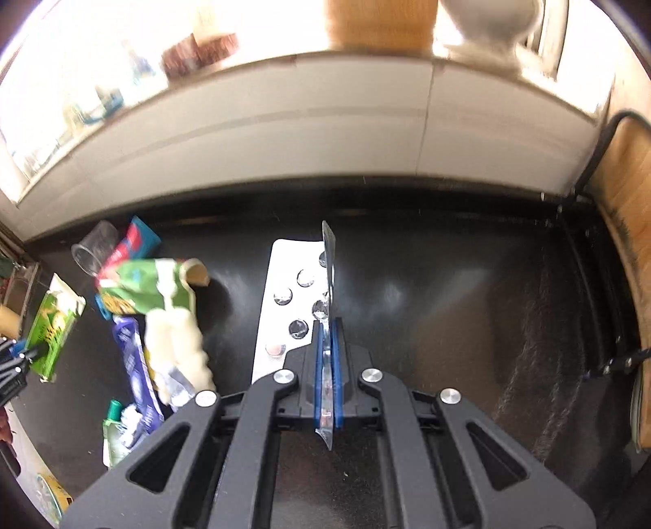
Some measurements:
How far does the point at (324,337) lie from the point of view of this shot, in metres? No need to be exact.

0.12 m.

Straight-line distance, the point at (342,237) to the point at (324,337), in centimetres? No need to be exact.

17 cm.

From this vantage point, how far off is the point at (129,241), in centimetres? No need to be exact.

24 cm.

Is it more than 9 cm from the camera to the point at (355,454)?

Yes.

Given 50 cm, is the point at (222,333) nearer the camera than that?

Yes.

